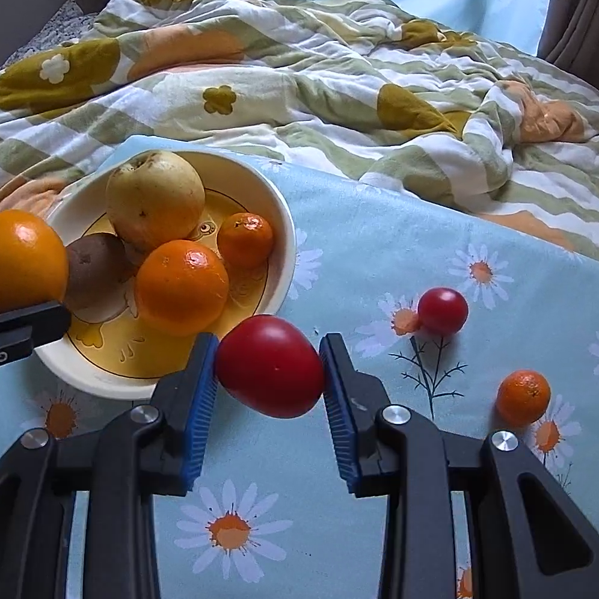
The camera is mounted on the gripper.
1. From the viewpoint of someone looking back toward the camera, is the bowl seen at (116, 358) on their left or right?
right
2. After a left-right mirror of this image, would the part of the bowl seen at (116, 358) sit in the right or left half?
right
